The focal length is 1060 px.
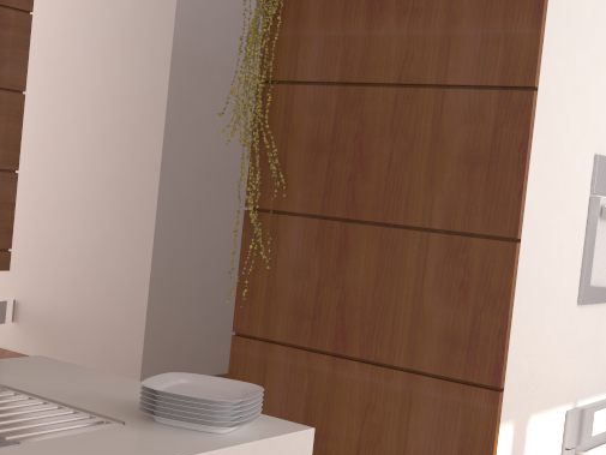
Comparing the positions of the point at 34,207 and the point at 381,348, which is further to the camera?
the point at 34,207

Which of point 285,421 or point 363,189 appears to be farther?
point 363,189

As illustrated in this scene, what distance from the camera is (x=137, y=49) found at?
5.93m

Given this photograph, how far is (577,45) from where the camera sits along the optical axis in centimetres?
308

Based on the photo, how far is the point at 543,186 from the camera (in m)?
2.98

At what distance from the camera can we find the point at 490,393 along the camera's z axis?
115 inches

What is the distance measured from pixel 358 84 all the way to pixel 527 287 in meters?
0.76

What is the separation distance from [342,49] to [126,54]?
3.04 metres

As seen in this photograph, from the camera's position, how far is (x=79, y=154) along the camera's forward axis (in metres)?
6.16

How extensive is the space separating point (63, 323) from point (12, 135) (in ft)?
6.64

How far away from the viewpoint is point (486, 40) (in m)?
2.94

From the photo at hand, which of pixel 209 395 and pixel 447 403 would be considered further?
pixel 447 403

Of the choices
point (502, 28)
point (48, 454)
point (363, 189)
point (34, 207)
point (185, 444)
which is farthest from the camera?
point (34, 207)

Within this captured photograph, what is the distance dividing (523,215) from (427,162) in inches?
12.1

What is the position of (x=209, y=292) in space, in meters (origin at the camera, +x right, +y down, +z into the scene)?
(-0.56, 0.39, 6.30)

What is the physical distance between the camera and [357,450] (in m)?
3.13

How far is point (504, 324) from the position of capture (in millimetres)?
2893

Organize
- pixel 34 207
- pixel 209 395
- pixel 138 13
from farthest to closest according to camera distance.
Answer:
pixel 34 207 > pixel 138 13 > pixel 209 395

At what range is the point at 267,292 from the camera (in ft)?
10.9

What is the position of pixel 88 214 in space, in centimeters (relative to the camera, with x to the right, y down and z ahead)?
(-125, -8, 611)

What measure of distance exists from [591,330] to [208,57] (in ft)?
10.7

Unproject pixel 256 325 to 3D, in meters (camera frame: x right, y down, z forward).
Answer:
(-0.15, 0.31, 3.33)

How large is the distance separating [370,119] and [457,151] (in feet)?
0.96
